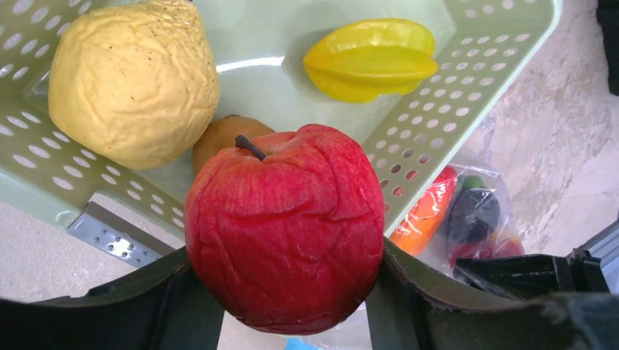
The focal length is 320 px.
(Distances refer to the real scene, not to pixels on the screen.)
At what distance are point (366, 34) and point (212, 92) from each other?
0.349ft

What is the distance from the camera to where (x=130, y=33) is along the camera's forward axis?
5.08 inches

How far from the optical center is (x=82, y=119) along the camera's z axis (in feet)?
0.422

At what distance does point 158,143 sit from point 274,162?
0.080 metres

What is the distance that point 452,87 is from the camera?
24.4 centimetres

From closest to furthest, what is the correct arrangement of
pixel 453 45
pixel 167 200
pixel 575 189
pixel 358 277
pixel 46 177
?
pixel 358 277
pixel 46 177
pixel 167 200
pixel 453 45
pixel 575 189

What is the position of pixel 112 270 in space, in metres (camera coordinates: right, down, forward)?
(-0.139, 0.065, 0.216)

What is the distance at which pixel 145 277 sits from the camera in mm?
79

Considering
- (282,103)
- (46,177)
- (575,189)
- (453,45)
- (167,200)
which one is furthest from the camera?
(575,189)

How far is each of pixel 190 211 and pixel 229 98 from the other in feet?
0.471

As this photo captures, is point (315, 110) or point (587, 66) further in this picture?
point (587, 66)

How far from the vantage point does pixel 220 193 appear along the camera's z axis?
87 millimetres

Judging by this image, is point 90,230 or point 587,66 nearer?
point 90,230

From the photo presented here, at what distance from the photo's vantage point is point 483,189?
0.287 m

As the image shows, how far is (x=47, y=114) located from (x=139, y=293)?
162 mm

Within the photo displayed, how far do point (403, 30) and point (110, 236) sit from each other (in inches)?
8.03

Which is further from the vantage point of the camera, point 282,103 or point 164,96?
point 282,103

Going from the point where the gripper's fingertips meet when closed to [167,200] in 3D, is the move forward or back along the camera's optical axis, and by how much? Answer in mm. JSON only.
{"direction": "forward", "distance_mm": 57}

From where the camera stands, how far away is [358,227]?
0.090 metres

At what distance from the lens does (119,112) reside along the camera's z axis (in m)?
0.129

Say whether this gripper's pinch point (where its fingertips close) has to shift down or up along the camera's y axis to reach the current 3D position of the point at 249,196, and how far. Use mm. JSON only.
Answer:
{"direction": "up", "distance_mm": 19}

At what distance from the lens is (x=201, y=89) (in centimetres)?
15.0

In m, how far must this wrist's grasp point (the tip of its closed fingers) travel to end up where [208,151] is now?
0.071

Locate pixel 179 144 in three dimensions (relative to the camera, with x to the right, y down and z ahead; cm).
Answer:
(-6.5, -1.5, 15.4)

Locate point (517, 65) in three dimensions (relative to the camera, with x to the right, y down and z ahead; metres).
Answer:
(0.141, -0.076, 0.216)

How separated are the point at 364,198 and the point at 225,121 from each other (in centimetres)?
11.6

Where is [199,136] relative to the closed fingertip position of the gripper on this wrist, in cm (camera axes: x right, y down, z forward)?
(-5.3, -4.5, 1.7)
